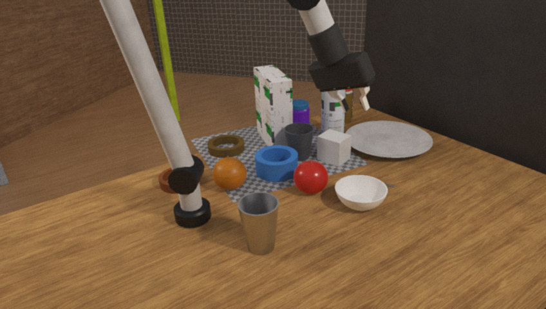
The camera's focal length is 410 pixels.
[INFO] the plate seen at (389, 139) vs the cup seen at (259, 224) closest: the cup
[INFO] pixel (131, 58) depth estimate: 72 centimeters
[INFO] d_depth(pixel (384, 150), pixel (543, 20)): 20 centimeters
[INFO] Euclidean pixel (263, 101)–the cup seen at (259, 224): 50 centimeters
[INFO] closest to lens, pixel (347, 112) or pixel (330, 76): pixel (330, 76)
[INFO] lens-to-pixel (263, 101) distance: 115 centimeters
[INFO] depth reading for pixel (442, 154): 111 centimeters
